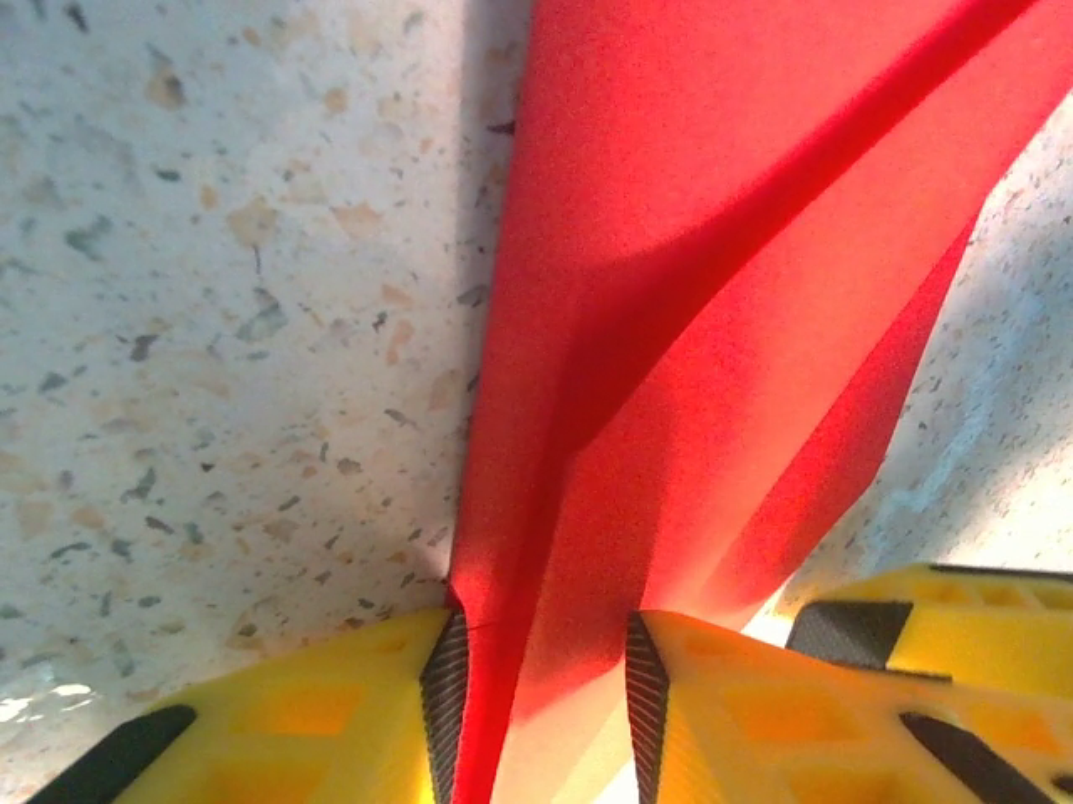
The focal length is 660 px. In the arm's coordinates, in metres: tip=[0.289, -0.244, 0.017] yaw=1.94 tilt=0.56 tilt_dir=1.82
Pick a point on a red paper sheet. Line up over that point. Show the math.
Red paper sheet: pixel (750, 183)
Going straight down, the gripper lands at: (539, 633)
Gap right in the picture ~ 0.030 m
Gap up in the picture ~ 0.060 m
Picture right, in the arm's axes = (cos(yaw), sin(yaw)) = (cos(1.94), sin(1.94)) = (-0.361, 0.933)
Picture up, in the arm's axes = (-sin(yaw), cos(yaw)) = (-0.933, -0.361)
Move = gap right * picture right + gap up * picture up = 0.030 * (-0.361, 0.933) + 0.060 * (-0.933, -0.361) = (-0.067, 0.006) m
Target = tip + move = (0.289, -0.244) + (-0.067, 0.006) = (0.222, -0.238) m
Length of the move = sqrt((-0.067)**2 + 0.006**2) = 0.067 m
Lined up already (within 0.02 m)? 0.067 >= 0.02, so no
